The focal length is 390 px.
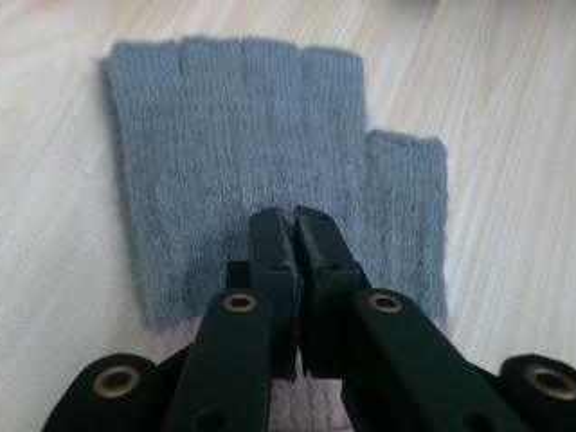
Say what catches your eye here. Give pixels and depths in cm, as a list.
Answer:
- grey knit fingerless glove (233, 162): 12.5 cm

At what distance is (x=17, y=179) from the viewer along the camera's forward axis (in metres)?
0.126

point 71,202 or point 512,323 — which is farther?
point 512,323

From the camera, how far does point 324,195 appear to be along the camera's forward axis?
133 mm

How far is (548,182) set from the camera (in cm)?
18.3

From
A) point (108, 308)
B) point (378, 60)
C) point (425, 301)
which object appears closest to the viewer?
point (108, 308)

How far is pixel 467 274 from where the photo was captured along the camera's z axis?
0.159m

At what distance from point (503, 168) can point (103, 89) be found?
0.560 feet

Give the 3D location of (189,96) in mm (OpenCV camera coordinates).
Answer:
(-34, -41, 131)

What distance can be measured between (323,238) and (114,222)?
0.079 metres

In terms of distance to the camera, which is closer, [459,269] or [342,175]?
[342,175]

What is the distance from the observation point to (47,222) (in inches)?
4.90

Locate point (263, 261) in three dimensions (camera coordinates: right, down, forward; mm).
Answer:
(-5, 9, 81)

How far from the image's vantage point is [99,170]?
0.134 metres

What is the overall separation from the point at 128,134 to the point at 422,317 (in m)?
0.110

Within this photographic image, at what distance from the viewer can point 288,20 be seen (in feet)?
0.575

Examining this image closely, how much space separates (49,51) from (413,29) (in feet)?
0.529

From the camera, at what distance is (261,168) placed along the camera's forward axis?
0.419 feet
